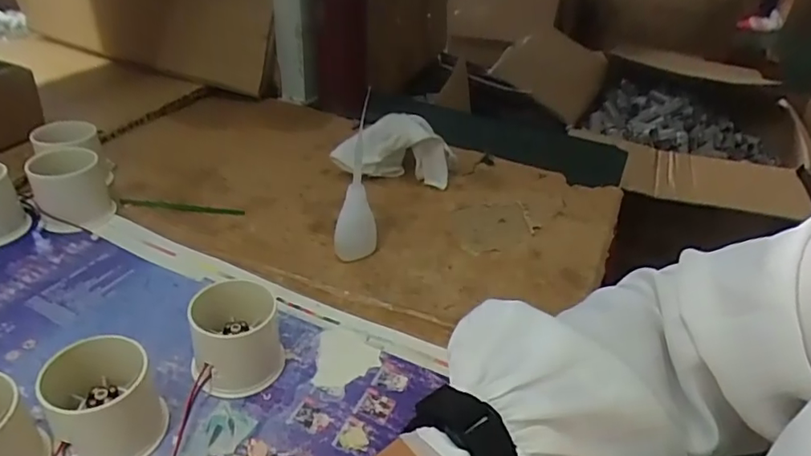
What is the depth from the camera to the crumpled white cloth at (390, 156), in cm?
55.9
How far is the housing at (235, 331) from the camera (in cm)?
34.3
